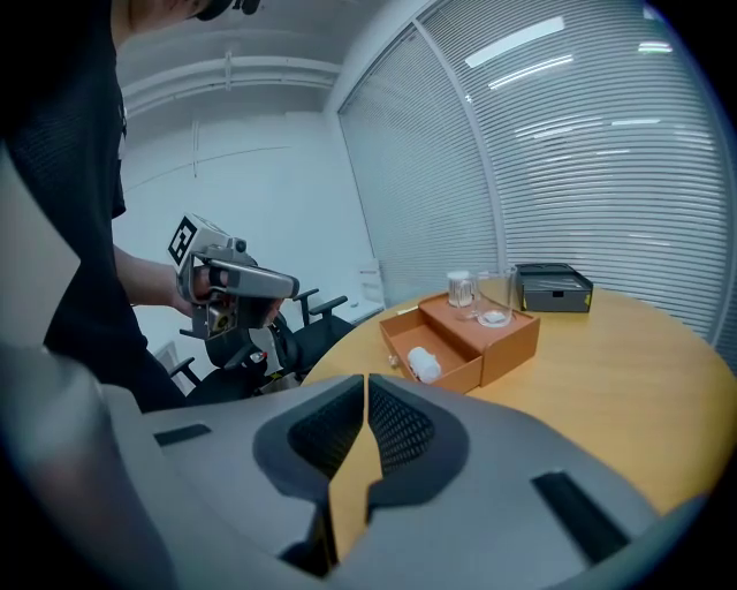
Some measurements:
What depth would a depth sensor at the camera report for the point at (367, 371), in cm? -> 35.0 cm
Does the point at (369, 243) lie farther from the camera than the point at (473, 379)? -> yes
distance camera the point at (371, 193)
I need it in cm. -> 135.8 cm
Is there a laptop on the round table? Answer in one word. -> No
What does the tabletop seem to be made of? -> Wood or wood-look laminate
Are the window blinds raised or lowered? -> The blinds are lowered over the windows.
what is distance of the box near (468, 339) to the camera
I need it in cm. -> 26.0 cm
